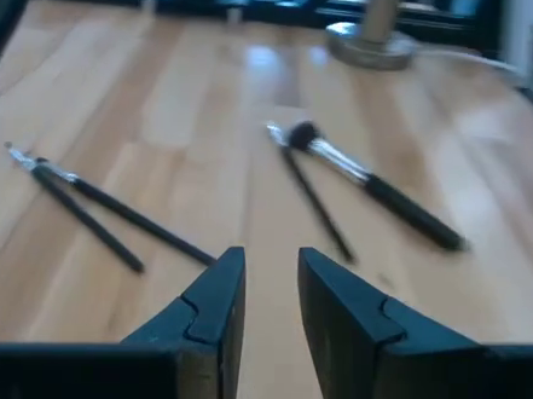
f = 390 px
Horizontally, the silver ferrule seen at (352,169) is offset from the gripper to the right.
The side offset from the fingertips to the handle seen at (387,195) works out to 0.08 metres to the right.
From the viewpoint of this photo, the handle seen at (387,195) is 0.24 metres away.
For the fingertips to be even with the silver ferrule seen at (352,169), the arm must advance 0.16 metres.
